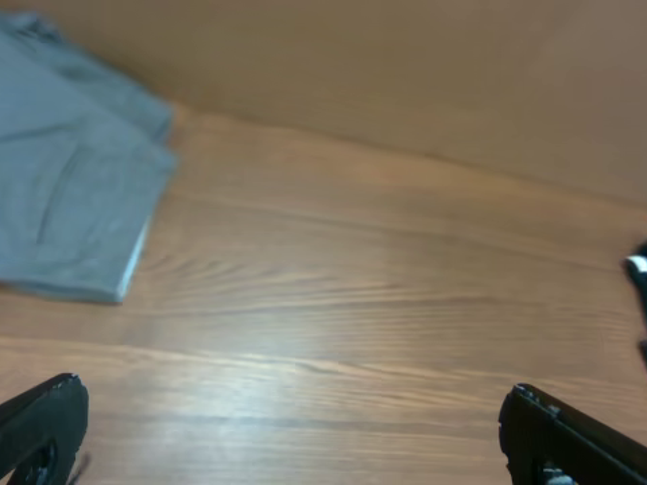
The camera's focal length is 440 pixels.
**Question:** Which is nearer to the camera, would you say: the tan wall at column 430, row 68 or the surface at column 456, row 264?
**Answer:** tan wall at column 430, row 68

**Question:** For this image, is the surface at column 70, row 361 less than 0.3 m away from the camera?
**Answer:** no

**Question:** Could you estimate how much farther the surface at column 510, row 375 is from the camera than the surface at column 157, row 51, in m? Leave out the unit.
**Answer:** 0.099

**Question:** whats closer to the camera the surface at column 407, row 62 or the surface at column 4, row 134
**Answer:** surface at column 4, row 134

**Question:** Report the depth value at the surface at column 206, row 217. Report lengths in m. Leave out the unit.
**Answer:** 0.592

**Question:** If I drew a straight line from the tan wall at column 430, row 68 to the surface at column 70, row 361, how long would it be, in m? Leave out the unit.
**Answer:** 0.577

